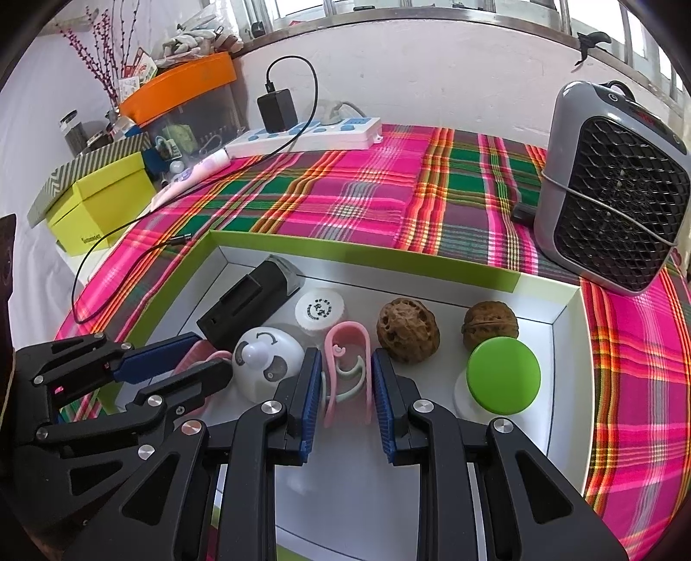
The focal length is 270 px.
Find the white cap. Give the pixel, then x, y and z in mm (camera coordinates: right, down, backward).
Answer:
(320, 311), at (-12, 11, -135)

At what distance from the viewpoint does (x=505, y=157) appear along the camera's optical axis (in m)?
0.26

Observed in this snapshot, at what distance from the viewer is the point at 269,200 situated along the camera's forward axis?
0.26 meters

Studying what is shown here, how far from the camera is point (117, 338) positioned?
0.17 meters

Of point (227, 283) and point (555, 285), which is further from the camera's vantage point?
point (227, 283)

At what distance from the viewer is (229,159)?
1.156 feet

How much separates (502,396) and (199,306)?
7.63 inches

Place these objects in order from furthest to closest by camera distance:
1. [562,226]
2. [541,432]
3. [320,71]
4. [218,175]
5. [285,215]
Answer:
[320,71] → [218,175] → [285,215] → [562,226] → [541,432]

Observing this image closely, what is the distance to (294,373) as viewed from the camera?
0.12 meters

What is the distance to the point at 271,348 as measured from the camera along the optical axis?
120 mm

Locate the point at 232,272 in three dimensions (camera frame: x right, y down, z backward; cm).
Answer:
(-8.6, -1.3, -19.2)

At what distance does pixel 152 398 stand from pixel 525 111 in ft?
1.83

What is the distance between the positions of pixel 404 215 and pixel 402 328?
0.12 m

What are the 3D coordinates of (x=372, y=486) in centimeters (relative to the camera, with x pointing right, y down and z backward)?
(1.3, 8.7, -9.3)

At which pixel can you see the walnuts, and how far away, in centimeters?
(408,330), 11.2 centimeters

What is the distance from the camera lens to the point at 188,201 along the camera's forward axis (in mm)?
311

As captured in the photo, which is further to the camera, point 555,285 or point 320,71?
point 320,71

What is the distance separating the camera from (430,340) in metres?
0.11

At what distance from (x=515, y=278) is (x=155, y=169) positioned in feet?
2.09
